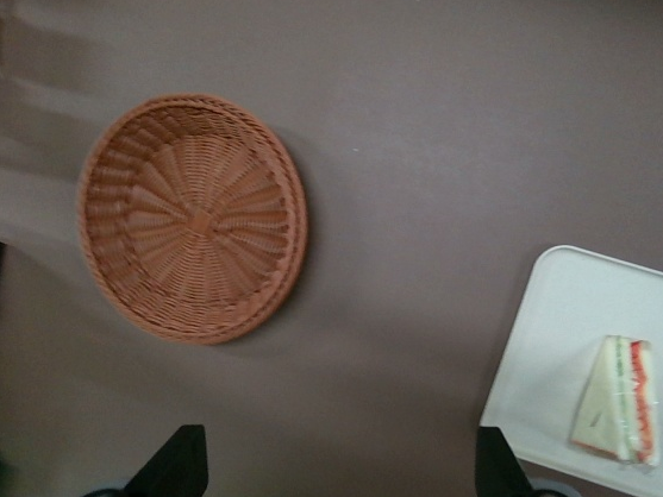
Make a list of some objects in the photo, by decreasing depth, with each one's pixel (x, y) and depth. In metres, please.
1. brown wicker basket: [193, 213]; 0.580 m
2. wrapped sandwich: [617, 417]; 0.476 m

